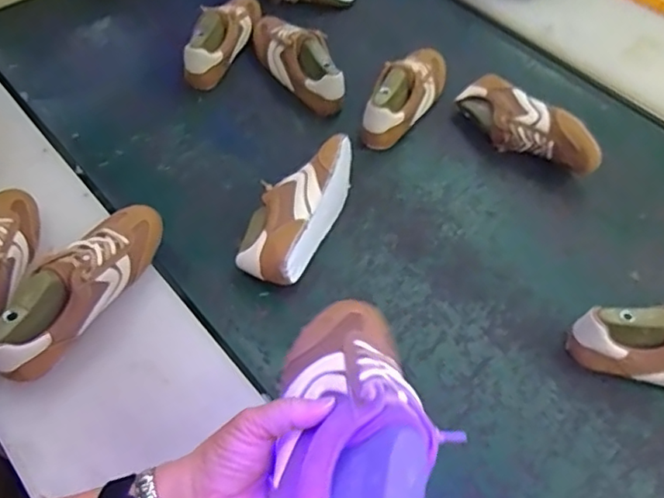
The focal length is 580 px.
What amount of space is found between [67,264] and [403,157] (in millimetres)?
556

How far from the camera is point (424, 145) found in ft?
3.260

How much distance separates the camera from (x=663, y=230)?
0.898 m

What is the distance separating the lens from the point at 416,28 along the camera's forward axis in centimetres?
117.4

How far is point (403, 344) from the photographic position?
29.60 inches

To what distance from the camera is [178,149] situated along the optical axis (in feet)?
3.112

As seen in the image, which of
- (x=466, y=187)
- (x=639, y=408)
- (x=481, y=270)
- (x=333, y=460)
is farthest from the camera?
(x=466, y=187)

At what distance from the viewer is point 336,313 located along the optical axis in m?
0.461

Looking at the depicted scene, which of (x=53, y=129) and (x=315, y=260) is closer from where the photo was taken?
(x=315, y=260)

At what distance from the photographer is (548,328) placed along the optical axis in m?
0.778

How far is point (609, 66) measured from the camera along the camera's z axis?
1.136m

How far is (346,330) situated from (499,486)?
0.339 metres

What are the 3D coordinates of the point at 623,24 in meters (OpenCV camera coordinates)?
(0.548, -0.421, 1.120)

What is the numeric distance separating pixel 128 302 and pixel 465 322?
436mm

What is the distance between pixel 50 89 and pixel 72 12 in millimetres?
248

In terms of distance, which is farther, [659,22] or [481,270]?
[659,22]

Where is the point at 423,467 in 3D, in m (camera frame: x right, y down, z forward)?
(0.051, 0.123, 0.321)

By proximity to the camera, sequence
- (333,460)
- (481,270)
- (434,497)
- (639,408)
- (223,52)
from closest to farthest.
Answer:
1. (333,460)
2. (434,497)
3. (639,408)
4. (481,270)
5. (223,52)

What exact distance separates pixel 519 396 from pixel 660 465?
176mm

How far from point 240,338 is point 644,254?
60.2cm

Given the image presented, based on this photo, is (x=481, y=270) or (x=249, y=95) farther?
(x=249, y=95)

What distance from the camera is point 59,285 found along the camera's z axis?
62.5 cm

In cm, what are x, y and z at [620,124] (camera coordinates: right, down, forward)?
(52.3, -22.4, 106.8)
